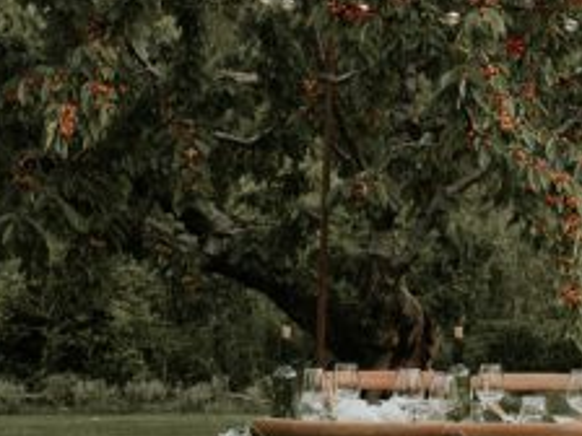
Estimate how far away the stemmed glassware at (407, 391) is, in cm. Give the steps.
Opposite edges: (412, 367), (406, 420)
True span ≈ 21.5 cm
Apparent span = √((412 - 406)² + (420 - 367)²) = 53 px
Focal length ≈ 1720 px
Distance = focal length · true span / apparent span = 1720 · 21.5 / 53 = 697.7 cm
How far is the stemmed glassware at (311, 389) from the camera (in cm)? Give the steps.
Opposite edges: (314, 368), (313, 417)
True span ≈ 15.8 cm
Apparent span = √((314 - 313)² + (417 - 368)²) = 49 px
Distance = focal length · true span / apparent span = 1720 · 15.8 / 49 = 554.6 cm
